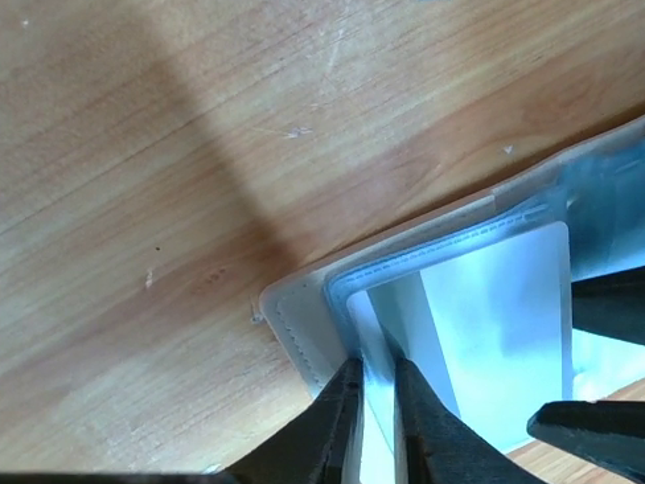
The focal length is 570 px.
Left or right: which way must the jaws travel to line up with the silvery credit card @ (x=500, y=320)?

right

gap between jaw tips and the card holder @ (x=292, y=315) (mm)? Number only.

29

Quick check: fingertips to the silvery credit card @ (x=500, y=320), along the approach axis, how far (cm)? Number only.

0.9

